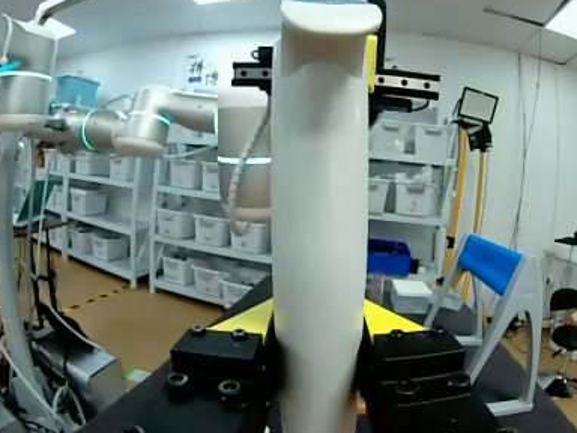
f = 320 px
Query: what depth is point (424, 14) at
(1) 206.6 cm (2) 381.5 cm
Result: 1
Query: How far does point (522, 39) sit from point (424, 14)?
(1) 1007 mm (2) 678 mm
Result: 1
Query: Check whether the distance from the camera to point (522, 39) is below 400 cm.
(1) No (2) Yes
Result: 2
